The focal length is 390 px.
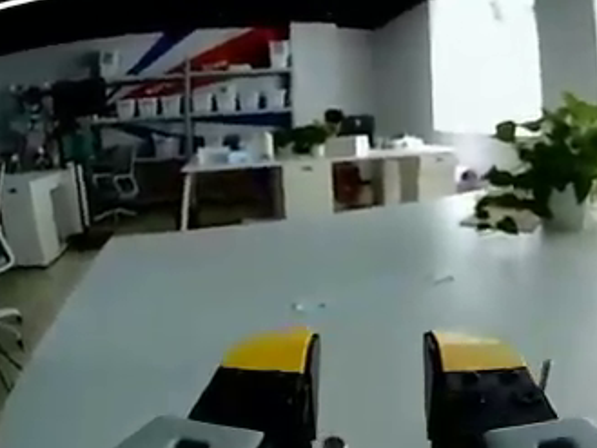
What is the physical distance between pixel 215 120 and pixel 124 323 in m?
4.925

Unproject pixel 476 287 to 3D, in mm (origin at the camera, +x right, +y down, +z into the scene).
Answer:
(298, 117, 602)

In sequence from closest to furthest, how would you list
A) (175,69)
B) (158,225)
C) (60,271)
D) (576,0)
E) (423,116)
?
1. (576,0)
2. (60,271)
3. (158,225)
4. (423,116)
5. (175,69)

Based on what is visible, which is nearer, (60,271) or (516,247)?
(516,247)

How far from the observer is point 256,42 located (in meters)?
5.232

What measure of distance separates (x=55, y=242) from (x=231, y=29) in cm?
389.3

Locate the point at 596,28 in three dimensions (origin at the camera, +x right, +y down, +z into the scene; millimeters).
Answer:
(1904, -1225, 1684)

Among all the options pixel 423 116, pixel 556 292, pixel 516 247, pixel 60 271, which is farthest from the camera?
pixel 423 116

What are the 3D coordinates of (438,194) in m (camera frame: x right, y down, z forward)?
(1.235, -0.242, 3.244)

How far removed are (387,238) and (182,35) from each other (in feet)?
17.665

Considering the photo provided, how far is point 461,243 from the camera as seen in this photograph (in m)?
0.822

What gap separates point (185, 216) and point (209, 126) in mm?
2406

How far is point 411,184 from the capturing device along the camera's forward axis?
3.390 meters

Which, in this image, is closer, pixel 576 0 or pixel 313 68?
pixel 576 0

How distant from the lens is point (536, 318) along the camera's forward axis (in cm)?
47.0

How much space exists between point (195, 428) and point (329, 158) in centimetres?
310.9

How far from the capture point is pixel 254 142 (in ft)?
11.322

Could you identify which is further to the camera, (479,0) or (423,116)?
(423,116)

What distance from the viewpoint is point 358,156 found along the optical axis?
3.070 meters

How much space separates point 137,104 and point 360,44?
3460mm

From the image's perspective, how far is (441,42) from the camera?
3.701 metres

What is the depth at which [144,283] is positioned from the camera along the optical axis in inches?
28.79

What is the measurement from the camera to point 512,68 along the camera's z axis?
8.986 ft
